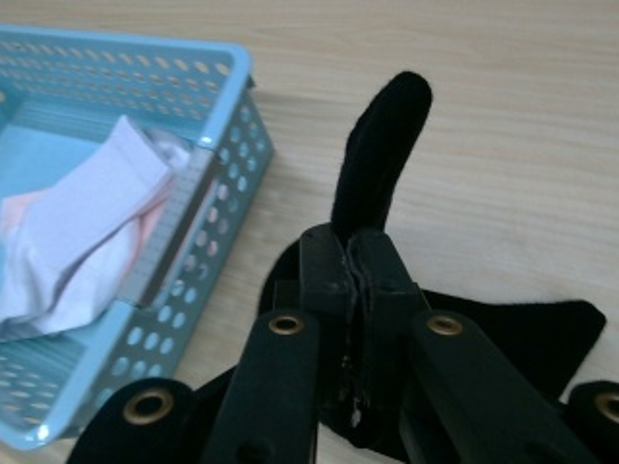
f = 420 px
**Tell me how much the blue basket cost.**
Can't tell from the photo.

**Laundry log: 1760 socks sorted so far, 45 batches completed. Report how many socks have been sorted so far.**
So far, 1760 socks have been sorted.

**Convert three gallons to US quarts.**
Three gallons is 12 US quarts.

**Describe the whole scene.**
A black gripper is holding a piece of black fabric, possibly a sock, over a pale wood-grain surface. To the left is a light blue plastic basket with round holes in its sides, holding white, pale lavender and pink items that look like socks.

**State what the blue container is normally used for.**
Storing or carrying small items.

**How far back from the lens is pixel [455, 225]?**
The distance from the camera to pixel [455, 225] is 24.5 centimeters.

